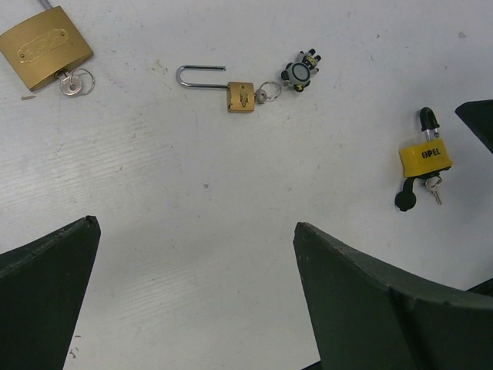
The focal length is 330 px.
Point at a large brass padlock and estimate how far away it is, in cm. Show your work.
Position in the image: (43, 46)
Endpoints: (20, 77), (79, 34)
Span in the image = √((79 − 20)² + (77 − 34)²) = 73 px
Real span ≈ 6.5 cm
Distance from the camera = focal length × real span ÷ span in the image = 330 × 6.5 ÷ 73 = 29.4 cm
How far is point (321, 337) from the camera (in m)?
0.114
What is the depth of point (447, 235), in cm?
41.6
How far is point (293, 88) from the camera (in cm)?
36.8
